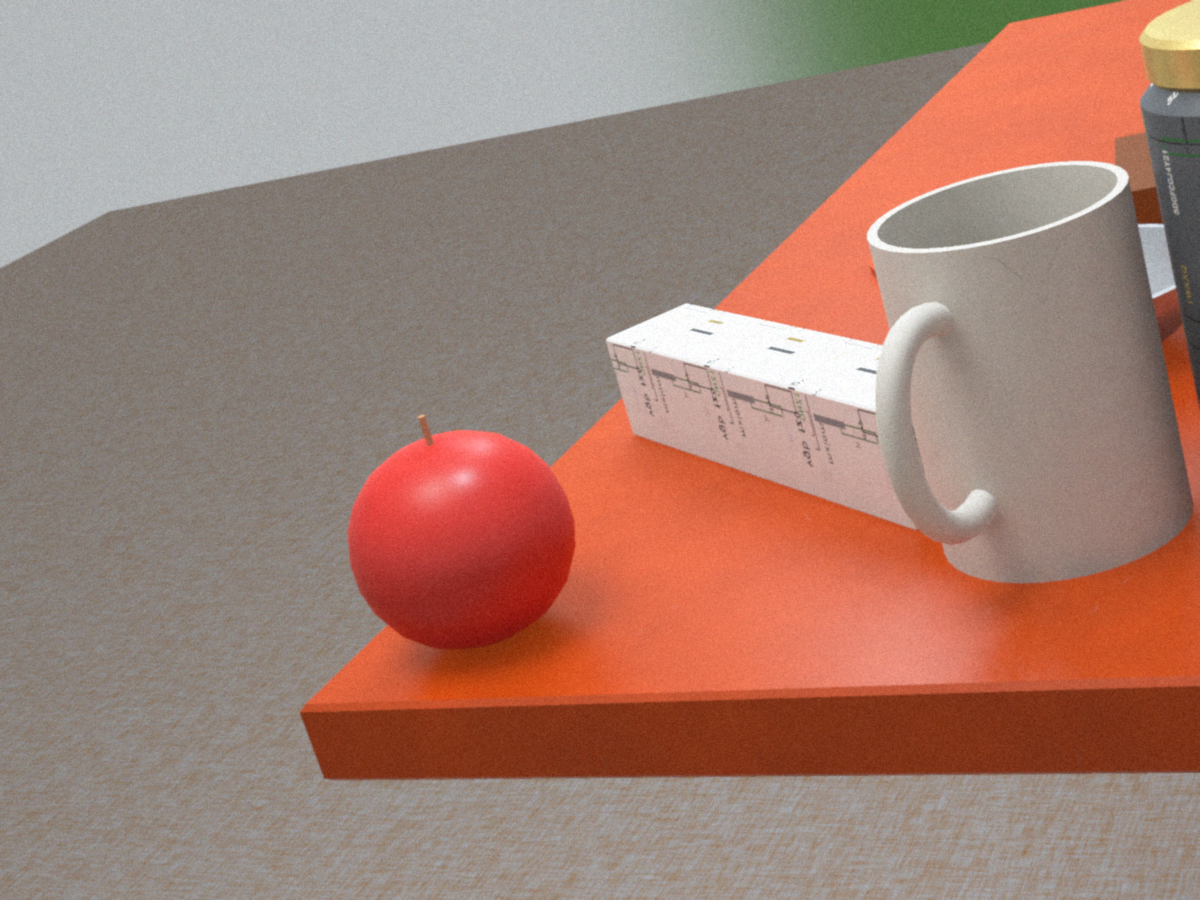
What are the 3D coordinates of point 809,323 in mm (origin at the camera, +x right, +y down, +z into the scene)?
(94, -57, 917)

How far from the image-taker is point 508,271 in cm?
445.0

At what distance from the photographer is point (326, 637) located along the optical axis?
2.782m

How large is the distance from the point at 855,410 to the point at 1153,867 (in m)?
1.218

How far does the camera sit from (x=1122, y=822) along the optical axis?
184.1 cm

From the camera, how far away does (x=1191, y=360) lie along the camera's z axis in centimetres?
61.0

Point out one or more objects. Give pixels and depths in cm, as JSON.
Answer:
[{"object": "mug", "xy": [1027, 375], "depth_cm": 58.8}]

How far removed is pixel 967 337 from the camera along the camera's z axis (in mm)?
589

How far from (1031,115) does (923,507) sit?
637mm

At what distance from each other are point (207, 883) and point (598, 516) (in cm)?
158.0

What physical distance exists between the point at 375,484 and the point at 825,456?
157 mm

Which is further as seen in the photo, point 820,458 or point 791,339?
point 791,339

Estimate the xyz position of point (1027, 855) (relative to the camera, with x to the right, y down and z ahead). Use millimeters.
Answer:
(386, 366, 1834)

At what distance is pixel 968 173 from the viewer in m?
1.084

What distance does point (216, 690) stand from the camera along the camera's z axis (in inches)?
106.97

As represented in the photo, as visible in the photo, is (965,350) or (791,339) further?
(791,339)

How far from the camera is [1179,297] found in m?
0.603

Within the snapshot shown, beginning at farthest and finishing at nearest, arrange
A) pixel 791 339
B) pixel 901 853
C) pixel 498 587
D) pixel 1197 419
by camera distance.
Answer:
pixel 901 853
pixel 791 339
pixel 1197 419
pixel 498 587
